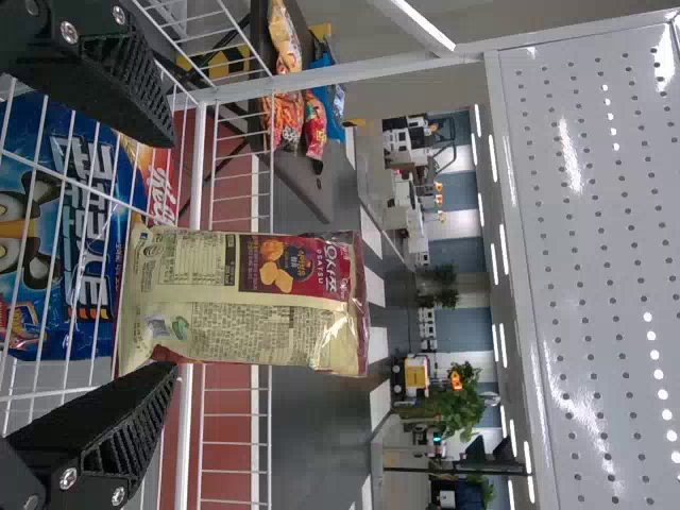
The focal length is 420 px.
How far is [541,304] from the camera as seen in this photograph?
1.244 ft

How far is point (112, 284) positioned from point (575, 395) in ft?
1.452

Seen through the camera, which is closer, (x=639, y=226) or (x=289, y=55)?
(x=639, y=226)

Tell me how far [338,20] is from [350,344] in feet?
6.415

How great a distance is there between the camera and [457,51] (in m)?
0.453

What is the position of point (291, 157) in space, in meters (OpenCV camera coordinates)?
(-0.172, -0.307, 1.355)

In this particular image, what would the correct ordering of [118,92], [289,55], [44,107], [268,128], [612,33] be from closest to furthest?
[118,92] < [44,107] < [612,33] < [268,128] < [289,55]

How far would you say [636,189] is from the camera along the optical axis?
0.382 meters

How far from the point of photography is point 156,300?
351 millimetres

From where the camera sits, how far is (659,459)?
335 mm

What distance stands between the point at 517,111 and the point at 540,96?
0.027 m

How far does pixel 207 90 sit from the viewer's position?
1.696 feet

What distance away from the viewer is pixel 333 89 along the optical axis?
1.709 m

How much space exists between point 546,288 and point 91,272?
42.9 centimetres

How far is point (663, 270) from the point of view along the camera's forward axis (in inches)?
14.31

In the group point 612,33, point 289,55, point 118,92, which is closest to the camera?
point 118,92

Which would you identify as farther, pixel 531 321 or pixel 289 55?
pixel 289 55

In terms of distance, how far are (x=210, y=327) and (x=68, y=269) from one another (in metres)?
0.158

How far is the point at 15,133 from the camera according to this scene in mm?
395

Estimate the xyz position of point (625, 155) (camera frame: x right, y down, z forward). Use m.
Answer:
(0.264, -0.092, 0.391)

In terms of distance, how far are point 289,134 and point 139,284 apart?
0.917 metres

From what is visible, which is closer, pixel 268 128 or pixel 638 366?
pixel 638 366

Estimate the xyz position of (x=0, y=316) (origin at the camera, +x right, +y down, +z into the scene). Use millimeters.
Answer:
(-313, 58, 377)
